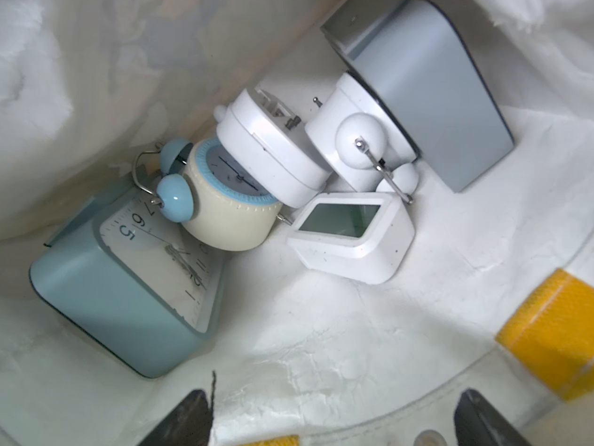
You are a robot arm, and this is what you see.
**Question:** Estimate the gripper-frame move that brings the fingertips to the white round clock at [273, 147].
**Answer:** Left 0.044 m / up 0.038 m / forward 0.161 m.

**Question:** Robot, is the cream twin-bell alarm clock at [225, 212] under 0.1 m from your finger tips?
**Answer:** No.

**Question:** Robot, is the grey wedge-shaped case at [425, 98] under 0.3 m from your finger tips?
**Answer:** Yes.

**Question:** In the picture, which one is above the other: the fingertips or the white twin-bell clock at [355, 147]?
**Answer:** The white twin-bell clock at [355, 147].

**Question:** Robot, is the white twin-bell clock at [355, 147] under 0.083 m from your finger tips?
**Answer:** No.

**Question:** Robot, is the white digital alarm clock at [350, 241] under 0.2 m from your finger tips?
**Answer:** Yes.

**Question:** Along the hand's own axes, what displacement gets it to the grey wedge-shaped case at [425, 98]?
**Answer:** Right 0.045 m / up 0.072 m / forward 0.108 m.

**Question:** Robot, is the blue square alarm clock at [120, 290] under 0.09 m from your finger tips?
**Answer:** No.

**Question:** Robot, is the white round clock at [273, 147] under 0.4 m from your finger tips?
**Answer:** Yes.

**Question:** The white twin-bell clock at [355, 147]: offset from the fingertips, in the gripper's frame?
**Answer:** Right 0.012 m / up 0.043 m / forward 0.139 m.

